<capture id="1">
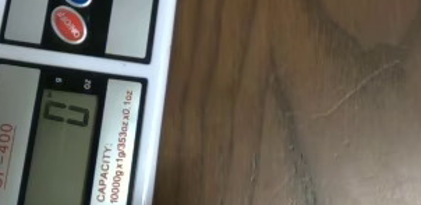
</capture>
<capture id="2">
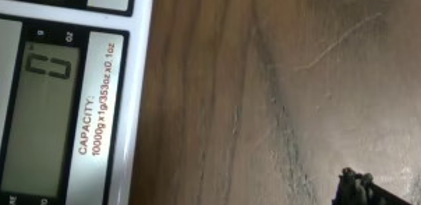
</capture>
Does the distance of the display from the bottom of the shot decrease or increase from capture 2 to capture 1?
decrease
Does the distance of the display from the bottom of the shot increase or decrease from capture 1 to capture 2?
increase
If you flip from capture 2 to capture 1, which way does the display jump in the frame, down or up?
down
